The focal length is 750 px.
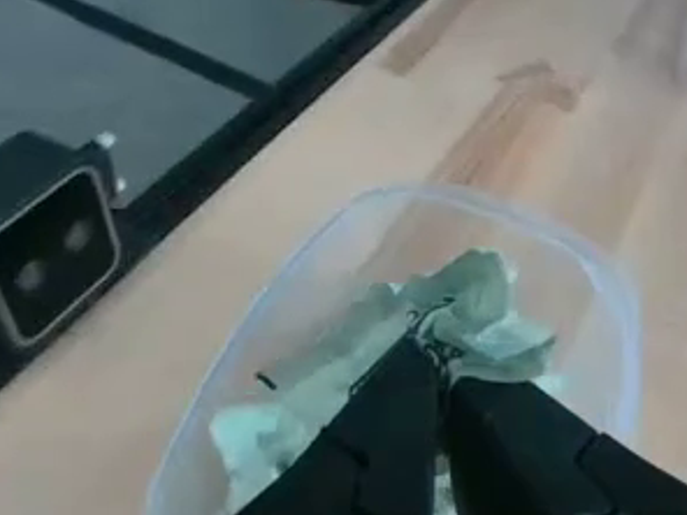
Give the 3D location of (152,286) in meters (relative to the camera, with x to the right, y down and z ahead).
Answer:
(-0.063, 0.009, 0.253)

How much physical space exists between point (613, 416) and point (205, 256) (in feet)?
0.475

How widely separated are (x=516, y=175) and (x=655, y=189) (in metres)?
0.060

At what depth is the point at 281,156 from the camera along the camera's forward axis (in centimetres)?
30.2

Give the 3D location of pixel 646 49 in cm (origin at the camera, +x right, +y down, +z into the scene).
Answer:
(15.8, -10.8, 38.4)

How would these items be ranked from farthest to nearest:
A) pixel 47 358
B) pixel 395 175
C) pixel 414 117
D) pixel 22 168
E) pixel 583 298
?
pixel 414 117 > pixel 395 175 > pixel 583 298 > pixel 47 358 > pixel 22 168

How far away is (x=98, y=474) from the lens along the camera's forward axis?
0.684 feet

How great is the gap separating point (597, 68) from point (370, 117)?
12.7 centimetres

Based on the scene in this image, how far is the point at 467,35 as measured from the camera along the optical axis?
376 mm

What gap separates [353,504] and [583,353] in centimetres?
20.4

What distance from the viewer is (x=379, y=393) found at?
0.284 ft

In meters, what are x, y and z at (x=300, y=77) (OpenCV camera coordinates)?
(-0.019, -0.080, 0.336)

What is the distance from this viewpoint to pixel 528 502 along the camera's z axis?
0.064 metres

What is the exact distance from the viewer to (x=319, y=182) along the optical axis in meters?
0.294

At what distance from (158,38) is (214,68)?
166mm

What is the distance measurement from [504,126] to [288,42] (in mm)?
1514

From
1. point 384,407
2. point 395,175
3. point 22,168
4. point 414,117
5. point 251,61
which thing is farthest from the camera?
point 251,61

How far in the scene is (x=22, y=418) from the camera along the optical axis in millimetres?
218

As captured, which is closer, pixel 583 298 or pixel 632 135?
pixel 583 298

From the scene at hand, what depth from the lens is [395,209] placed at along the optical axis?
28.7 centimetres

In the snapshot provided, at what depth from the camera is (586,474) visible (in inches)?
2.56

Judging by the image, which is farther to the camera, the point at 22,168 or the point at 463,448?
the point at 22,168
